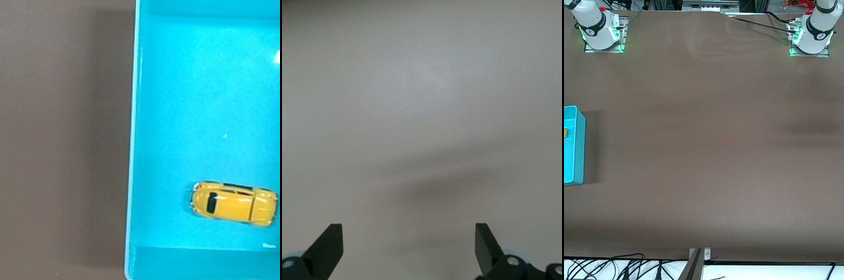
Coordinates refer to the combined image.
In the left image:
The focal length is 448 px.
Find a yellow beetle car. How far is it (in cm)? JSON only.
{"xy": [234, 203], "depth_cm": 54.7}
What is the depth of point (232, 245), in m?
0.58
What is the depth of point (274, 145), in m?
0.56
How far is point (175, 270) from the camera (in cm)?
51.5
